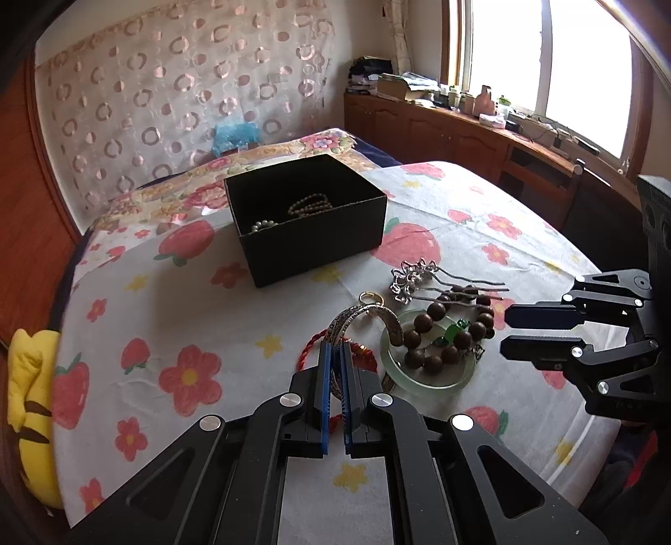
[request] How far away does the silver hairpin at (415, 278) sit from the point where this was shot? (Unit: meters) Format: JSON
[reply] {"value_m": 0.216}
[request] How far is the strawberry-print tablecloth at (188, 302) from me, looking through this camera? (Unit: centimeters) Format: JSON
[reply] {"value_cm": 20.5}
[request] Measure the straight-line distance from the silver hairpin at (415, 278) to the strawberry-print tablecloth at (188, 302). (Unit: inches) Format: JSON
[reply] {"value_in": 7.9}
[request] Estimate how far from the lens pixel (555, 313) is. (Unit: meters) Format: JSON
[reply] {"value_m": 0.120}
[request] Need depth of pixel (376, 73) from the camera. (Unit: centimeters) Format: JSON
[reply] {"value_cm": 152.2}
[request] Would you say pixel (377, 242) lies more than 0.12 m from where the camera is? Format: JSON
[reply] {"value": true}
